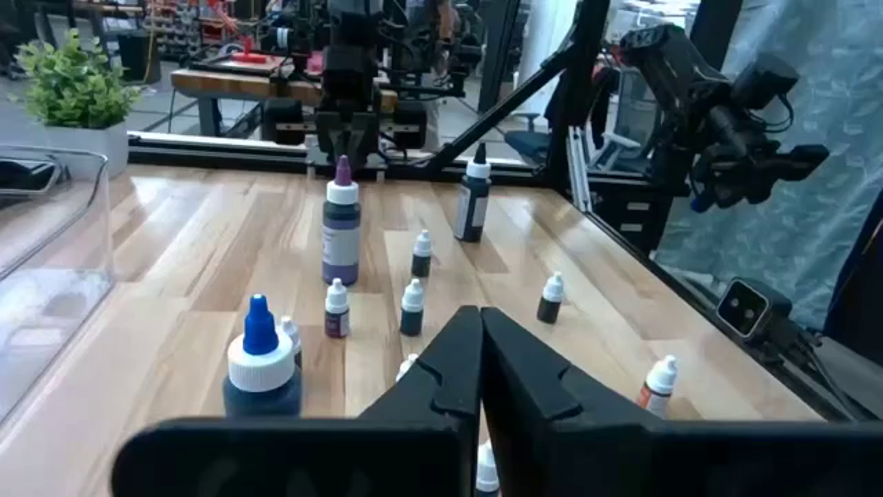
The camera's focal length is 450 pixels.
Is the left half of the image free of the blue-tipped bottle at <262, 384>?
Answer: no
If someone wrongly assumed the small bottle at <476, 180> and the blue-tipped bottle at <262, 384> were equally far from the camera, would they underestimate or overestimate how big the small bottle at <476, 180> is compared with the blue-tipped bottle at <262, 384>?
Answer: underestimate
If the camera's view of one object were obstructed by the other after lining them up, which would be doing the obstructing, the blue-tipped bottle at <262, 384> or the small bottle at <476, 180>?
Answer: the blue-tipped bottle
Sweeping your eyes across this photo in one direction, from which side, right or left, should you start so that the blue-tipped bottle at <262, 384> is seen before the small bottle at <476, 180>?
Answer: left
